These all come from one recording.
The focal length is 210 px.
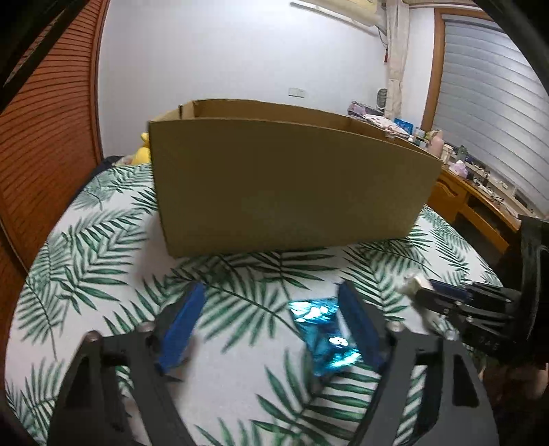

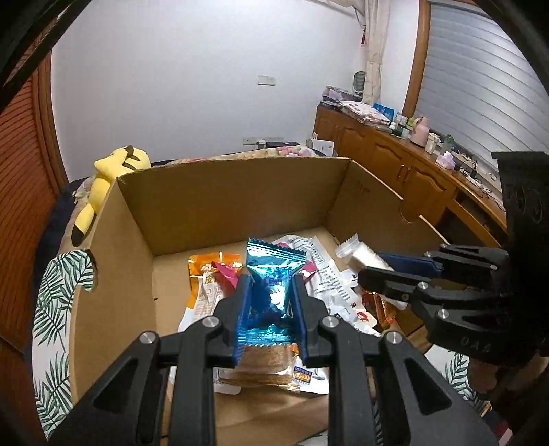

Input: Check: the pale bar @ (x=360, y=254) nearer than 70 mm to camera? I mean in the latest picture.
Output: no
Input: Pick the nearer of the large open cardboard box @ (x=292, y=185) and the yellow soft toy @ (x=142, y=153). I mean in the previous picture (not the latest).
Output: the large open cardboard box
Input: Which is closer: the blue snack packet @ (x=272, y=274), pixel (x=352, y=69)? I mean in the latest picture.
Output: the blue snack packet @ (x=272, y=274)
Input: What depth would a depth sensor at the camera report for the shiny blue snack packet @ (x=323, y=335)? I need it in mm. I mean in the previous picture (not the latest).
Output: 132 mm
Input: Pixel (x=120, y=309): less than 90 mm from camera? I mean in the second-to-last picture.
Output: no
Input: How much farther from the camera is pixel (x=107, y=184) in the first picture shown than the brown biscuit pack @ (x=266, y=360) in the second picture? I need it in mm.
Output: 122 mm
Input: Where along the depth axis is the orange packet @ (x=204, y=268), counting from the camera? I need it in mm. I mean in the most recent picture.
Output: 235 mm
